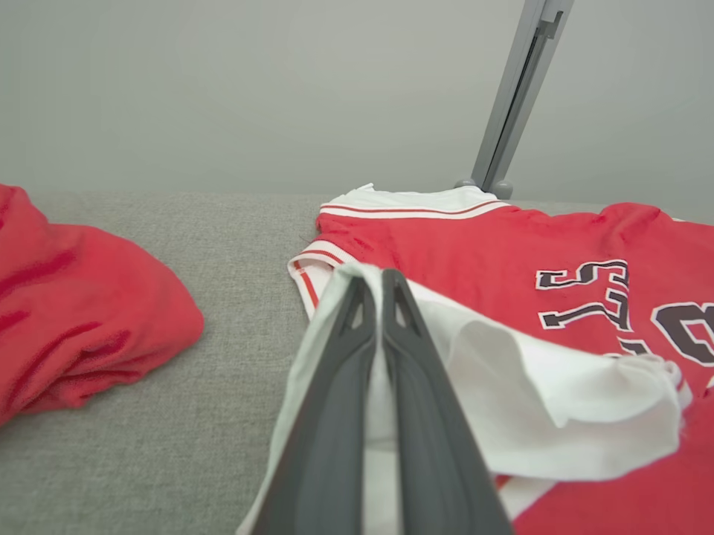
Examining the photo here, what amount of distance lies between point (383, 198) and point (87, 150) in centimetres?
50.4

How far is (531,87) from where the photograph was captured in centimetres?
52.1

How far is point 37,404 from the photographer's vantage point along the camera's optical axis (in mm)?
146

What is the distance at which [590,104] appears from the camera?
21.11 inches

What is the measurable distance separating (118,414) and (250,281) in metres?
0.087

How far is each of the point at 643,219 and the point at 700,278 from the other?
0.212 feet

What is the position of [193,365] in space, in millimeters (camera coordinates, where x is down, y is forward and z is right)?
(44, 170, -72)

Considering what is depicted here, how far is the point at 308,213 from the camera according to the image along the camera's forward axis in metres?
0.290

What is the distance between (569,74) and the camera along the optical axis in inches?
19.95

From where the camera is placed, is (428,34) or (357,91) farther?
(357,91)

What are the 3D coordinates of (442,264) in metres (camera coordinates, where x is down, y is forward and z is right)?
(-0.002, 0.233, 0.056)

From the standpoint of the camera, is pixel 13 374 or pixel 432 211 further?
pixel 432 211

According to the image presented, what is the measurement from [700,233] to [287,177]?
530mm

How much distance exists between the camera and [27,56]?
0.469 m

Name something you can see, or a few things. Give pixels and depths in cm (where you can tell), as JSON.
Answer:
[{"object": "grey post", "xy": [515, 96], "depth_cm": 53.5}, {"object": "white cloth", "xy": [545, 386]}]

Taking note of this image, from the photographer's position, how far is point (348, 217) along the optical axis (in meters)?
0.266

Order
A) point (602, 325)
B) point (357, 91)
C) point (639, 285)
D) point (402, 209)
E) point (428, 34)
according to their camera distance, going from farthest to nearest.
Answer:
point (357, 91), point (428, 34), point (402, 209), point (639, 285), point (602, 325)

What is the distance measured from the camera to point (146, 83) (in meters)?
0.499
